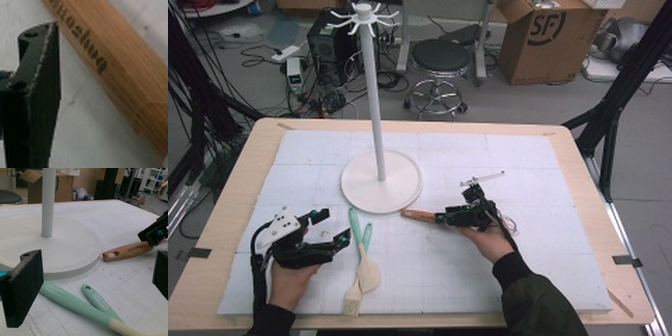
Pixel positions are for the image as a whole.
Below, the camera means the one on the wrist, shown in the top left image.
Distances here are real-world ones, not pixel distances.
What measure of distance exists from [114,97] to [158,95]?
13mm

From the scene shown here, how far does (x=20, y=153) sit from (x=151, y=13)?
3.33 inches

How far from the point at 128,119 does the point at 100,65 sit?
0.052 ft

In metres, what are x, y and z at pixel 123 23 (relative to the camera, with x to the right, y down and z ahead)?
(0.011, -0.017, 0.107)

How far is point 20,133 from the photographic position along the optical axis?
0.237ft

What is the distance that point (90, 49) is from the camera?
4.22 inches

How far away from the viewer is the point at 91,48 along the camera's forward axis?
106 millimetres

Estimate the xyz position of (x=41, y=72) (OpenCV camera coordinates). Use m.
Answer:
(-0.009, -0.002, 0.078)

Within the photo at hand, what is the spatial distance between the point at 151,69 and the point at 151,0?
0.173 ft

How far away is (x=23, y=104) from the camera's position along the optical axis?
7.0 cm

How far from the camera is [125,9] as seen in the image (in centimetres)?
14.3

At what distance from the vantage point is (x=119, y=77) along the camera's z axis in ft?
0.32

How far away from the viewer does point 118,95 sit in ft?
0.33

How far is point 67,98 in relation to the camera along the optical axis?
14.3 centimetres
